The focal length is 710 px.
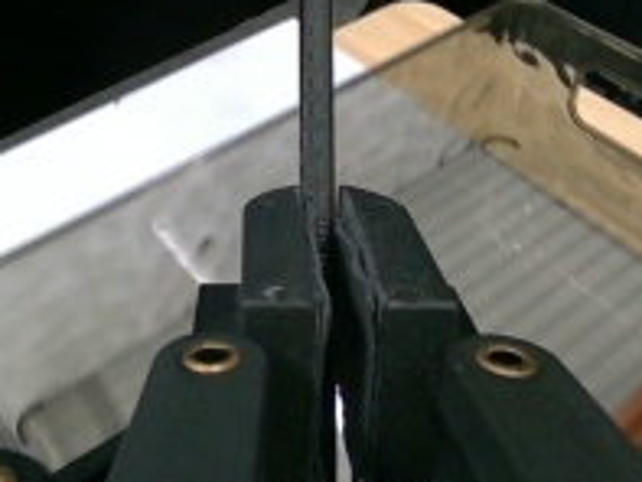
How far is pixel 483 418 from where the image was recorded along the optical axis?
0.067 metres

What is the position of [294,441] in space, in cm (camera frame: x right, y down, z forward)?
(-0.3, 2.2, 8.1)

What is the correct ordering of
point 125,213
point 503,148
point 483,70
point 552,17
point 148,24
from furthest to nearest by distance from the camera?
point 148,24 > point 503,148 > point 483,70 > point 552,17 > point 125,213

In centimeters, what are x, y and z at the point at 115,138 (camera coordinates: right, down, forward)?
(-10.8, -5.4, 36.2)

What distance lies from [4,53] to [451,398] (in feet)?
4.152

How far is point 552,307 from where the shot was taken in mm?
286

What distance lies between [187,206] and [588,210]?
0.573ft

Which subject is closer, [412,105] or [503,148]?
[412,105]

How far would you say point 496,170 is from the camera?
334 mm

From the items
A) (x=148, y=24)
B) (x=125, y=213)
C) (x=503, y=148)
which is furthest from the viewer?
(x=148, y=24)

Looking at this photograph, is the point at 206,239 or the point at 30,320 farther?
the point at 206,239

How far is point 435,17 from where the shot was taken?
460mm

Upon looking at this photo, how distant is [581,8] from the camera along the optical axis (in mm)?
1286

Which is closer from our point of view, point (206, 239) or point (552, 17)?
point (206, 239)

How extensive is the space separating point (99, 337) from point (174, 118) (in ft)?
0.489

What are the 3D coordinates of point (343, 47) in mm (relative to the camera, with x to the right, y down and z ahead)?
(13, -121, 436)

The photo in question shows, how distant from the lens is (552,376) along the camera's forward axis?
0.072 meters

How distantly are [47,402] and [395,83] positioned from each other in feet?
0.599

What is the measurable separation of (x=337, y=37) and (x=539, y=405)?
0.402 m

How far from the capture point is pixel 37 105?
49.96 inches

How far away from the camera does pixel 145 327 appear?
0.274 m

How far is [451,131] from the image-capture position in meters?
0.330
